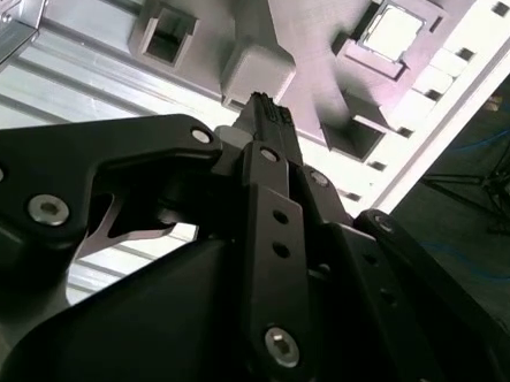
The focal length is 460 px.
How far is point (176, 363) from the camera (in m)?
0.063
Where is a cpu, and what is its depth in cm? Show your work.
Pixel: (390, 31)
Opposite edges: (377, 53), (405, 10)
Apparent size = sqrt((405 - 377)**2 + (53 - 10)**2) = 51 px
True size ~ 3.5 cm
Depth = focal length * true size / apparent size = 460 * 3.5 / 51 = 31.6 cm
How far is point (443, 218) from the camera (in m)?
1.556
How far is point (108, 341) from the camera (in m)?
0.061
